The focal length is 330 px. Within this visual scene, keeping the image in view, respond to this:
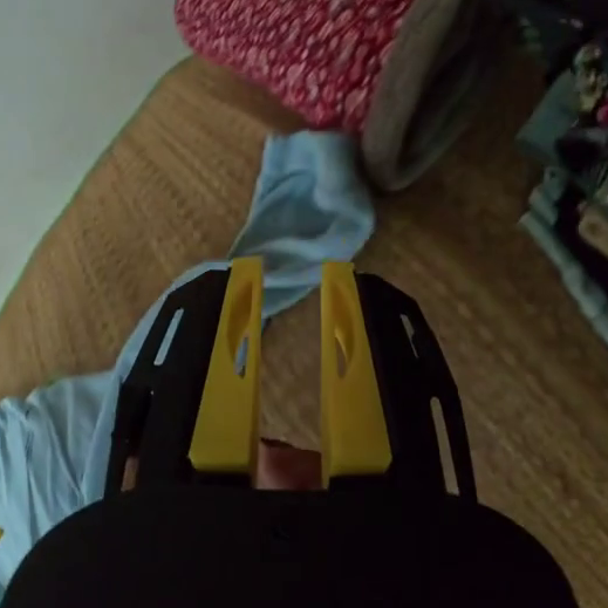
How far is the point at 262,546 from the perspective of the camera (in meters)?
0.045

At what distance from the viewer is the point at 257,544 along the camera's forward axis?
0.045 metres

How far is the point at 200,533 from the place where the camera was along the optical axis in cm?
4.6

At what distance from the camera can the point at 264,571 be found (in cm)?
4.2

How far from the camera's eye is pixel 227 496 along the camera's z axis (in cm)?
5.1

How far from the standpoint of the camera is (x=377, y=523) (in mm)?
48
